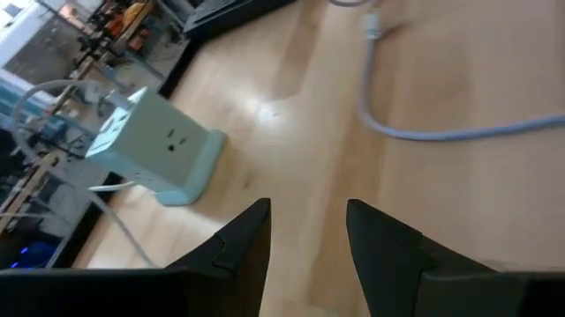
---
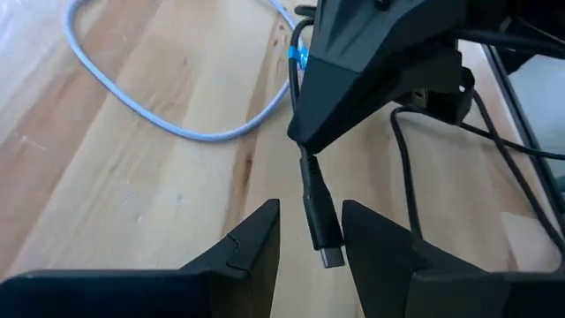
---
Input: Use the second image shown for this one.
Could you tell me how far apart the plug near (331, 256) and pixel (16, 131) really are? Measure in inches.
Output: 6.3
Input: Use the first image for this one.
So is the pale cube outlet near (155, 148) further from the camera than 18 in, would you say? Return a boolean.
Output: False
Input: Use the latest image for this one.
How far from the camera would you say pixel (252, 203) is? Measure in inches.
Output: 6.2
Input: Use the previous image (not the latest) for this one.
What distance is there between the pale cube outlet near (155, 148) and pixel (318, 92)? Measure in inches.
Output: 5.9
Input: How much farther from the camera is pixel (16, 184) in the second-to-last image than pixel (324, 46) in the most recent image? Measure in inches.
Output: 105.3
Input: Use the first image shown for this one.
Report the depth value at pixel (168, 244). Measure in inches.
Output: 10.3
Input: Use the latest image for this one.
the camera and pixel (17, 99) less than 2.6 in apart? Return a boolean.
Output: False
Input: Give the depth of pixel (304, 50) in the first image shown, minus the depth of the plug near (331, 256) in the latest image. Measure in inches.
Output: 7.8
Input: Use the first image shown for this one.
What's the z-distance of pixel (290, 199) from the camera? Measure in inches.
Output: 7.7
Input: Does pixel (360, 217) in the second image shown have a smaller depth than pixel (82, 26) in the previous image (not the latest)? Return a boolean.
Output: True
